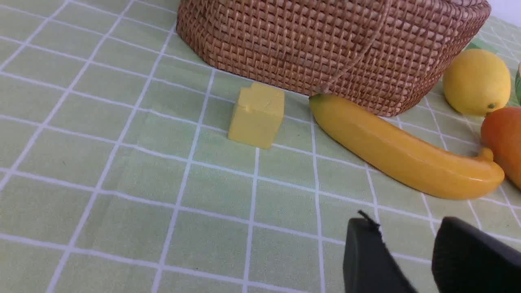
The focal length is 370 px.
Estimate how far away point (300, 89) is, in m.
0.34
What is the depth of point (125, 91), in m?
0.28
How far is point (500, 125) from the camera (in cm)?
35.0
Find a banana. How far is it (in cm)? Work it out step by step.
Location: (407, 155)
Endpoints: (317, 122), (499, 185)
Apparent size = sqrt((499 - 317)**2 + (185 - 122)**2) = 193 px
True size ~ 15.5 cm
Distance from the camera = focal length * true size / apparent size = 370 * 15.5 / 193 = 29.7 cm
